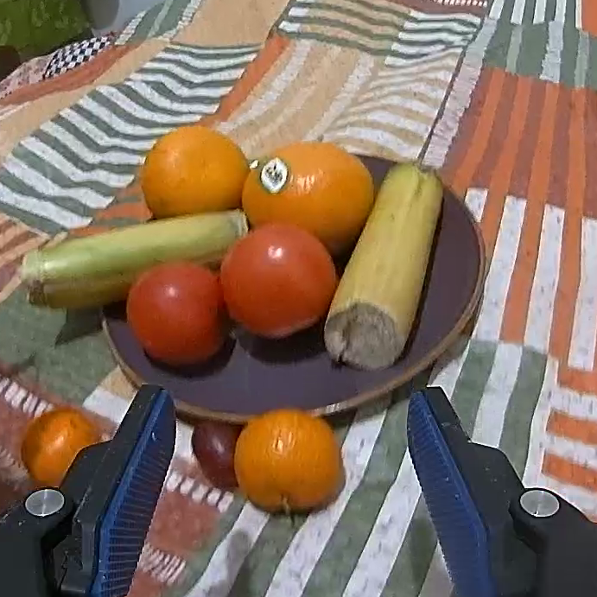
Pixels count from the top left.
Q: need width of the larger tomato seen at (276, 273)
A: 1.9 in
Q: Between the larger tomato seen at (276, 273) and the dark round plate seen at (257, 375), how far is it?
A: 1.8 in
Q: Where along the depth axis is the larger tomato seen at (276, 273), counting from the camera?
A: 8.5 in
